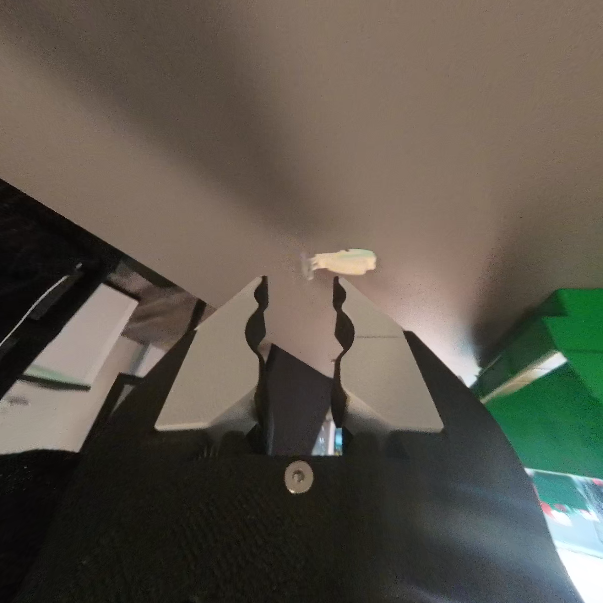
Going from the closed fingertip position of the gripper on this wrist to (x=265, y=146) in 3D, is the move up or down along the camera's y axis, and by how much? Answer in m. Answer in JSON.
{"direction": "up", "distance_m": 0.065}

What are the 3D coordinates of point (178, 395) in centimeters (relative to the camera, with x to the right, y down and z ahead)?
(-3.4, 2.6, 7.1)

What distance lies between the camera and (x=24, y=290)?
33.7 cm

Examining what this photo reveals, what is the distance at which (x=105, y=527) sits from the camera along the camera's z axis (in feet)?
0.15

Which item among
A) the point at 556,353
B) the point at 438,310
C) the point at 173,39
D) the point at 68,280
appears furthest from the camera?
the point at 68,280

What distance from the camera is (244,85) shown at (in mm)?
107

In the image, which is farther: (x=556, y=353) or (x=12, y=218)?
(x=12, y=218)

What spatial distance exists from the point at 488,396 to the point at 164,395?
0.983 feet

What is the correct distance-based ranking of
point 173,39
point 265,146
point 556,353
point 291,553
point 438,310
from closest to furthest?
point 291,553, point 173,39, point 265,146, point 556,353, point 438,310

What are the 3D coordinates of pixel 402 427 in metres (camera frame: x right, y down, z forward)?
(0.025, 0.031, 0.063)

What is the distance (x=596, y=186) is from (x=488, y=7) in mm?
98

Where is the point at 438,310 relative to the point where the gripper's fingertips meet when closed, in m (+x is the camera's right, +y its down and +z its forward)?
(0.125, 0.022, 0.076)

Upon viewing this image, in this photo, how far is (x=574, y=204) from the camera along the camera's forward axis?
0.13m

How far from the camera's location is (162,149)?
13.7 centimetres

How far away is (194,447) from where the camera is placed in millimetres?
59

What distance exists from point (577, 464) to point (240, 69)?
435mm

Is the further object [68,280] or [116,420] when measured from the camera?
[68,280]

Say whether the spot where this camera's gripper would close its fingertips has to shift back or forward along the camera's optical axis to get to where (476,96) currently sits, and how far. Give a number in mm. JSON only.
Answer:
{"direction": "back", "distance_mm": 55}

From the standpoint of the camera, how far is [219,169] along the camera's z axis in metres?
0.14

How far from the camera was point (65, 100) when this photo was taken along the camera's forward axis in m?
0.12

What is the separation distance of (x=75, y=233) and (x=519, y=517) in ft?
1.34

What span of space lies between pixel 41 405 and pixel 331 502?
332.9 cm

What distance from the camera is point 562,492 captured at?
2485mm

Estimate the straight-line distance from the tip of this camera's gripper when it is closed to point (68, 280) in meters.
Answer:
0.52

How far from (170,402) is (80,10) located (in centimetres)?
14.7

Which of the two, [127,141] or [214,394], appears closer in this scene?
[214,394]

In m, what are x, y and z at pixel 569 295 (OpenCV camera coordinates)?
(0.184, -0.004, 0.174)
